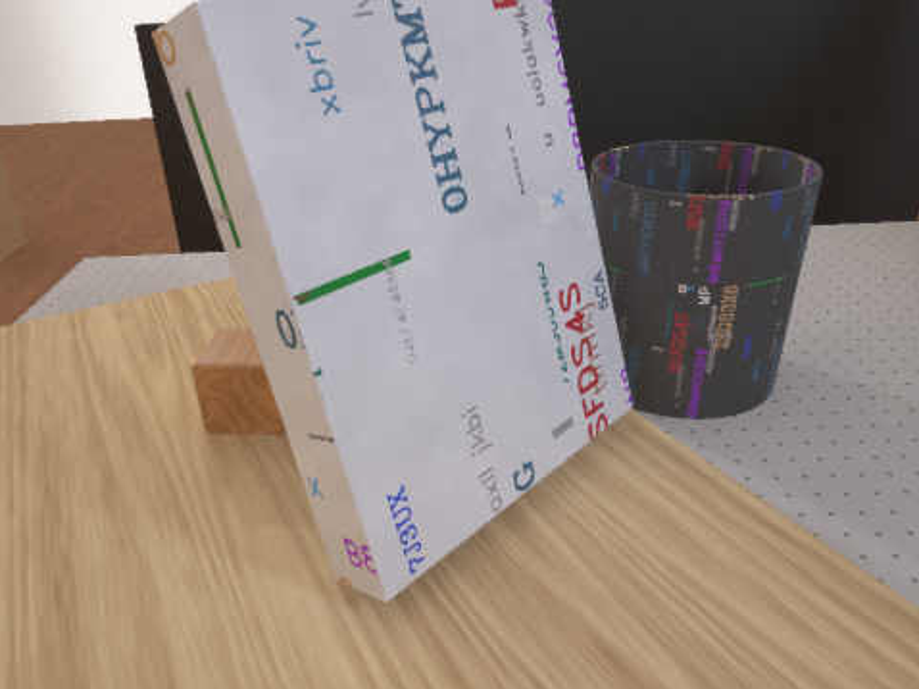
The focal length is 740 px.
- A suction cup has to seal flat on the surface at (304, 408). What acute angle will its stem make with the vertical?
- About 90°
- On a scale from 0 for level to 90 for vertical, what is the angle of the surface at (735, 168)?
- About 89°
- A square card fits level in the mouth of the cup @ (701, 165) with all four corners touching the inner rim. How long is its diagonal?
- About 92 millimetres
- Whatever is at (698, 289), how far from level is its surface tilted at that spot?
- About 89°
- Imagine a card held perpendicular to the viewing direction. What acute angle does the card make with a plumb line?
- About 28°
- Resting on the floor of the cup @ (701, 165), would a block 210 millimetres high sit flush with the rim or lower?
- No
